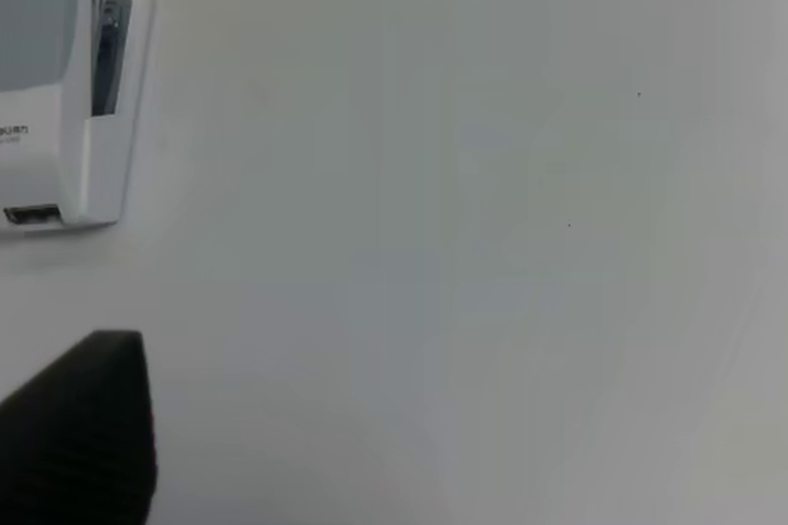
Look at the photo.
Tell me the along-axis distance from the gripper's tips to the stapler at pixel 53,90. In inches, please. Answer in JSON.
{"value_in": 10.5}

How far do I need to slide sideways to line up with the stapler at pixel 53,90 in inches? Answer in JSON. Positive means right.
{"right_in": -6.1}

